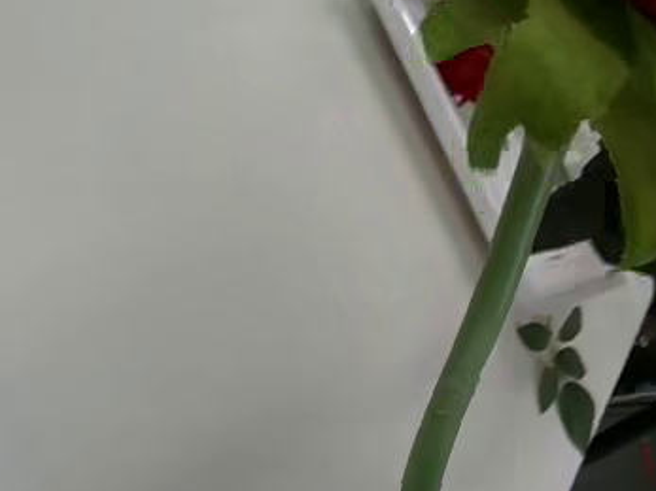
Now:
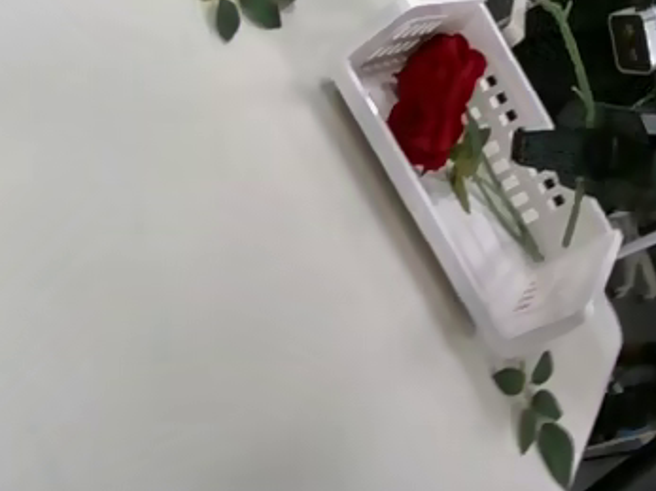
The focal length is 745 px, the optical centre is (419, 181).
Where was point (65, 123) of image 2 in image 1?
[52, 28]
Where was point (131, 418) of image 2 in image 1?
[111, 375]
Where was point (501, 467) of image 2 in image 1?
[519, 428]
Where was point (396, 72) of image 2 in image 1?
out of view
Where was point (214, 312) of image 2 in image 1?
[216, 255]
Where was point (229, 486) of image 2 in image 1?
[220, 452]
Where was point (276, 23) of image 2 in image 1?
out of view
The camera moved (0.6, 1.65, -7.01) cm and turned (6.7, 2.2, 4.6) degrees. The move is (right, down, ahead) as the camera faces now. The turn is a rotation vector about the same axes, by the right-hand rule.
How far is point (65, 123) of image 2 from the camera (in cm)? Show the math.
In image 1: (52, 28)
Lens distortion: small
With the camera's turn undone = (52, 28) rotated by (-6.7, -2.2, -4.6) degrees = (14, 146)
Disparity in x = 14 - 65 = -51 px
Pixels from centre = 14 - 419 = -405 px
Depth = (focal length × move right - pixels from centre × move ahead) / disparity = (745 × 0.6 - (-405) × (-7.01)) / (-51) = (447 - 2839.05) / (-51) = -2392.05 / (-51) = 46.9 cm
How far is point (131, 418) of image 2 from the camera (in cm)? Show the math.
In image 1: (111, 375)
Lens distortion: small
With the camera's turn undone = (111, 375) rotated by (-6.7, -2.2, -4.6) degrees = (85, 503)
Disparity in y = 503 - 418 = 85 px
Pixels from centre = 503 - 181 = 322 px
Depth = (focal length × move down - pixels from centre × move ahead) / disparity = (745 × 1.65 - 322 × (-7.01)) / 85 = (1229.25 - (-2257.22)) / 85 = 3486.47 / 85 = 41.0 cm
